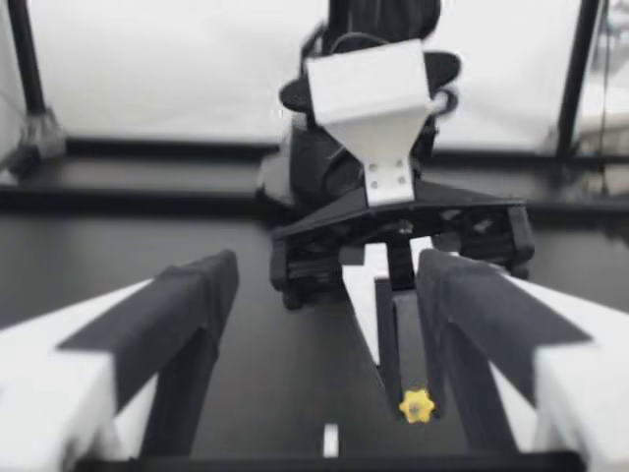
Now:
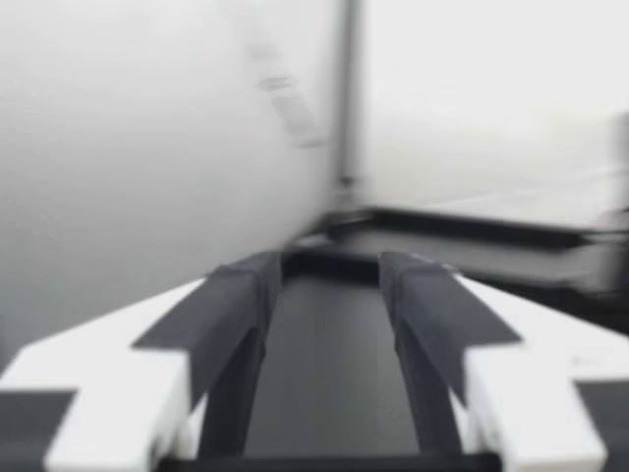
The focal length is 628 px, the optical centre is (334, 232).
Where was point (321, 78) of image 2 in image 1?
out of view
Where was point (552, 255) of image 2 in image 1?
[250, 168]
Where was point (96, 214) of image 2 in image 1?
out of view
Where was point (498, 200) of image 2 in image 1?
[204, 121]
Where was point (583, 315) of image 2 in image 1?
[269, 217]
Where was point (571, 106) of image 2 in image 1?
[258, 30]
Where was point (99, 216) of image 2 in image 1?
out of view
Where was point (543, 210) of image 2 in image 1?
[247, 128]
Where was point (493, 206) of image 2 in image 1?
[201, 128]
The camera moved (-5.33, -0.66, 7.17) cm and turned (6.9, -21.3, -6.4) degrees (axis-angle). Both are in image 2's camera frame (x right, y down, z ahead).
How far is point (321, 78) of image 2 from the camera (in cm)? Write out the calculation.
Match in image 1: out of view, so can't triangulate
Estimated depth ≈ 76.8 cm
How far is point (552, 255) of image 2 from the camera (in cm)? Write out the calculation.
Match in image 1: (250, 168)
Lens distortion: small
Without the rotation = (250, 168) rotated by (-6.9, 21.3, 6.4) degrees = (490, 248)
Shift in x = 490 - 552 = -62 px
Pixels from centre = 490 - 334 = 156 px
Depth = (focal length · move right - pixels from centre · move ahead) / shift = (628 · (-5.33) - 156 · 7.17) / (-62) = (-3347.24 - 1118.52) / (-62) = -4465.76 / (-62) = 72.0 cm
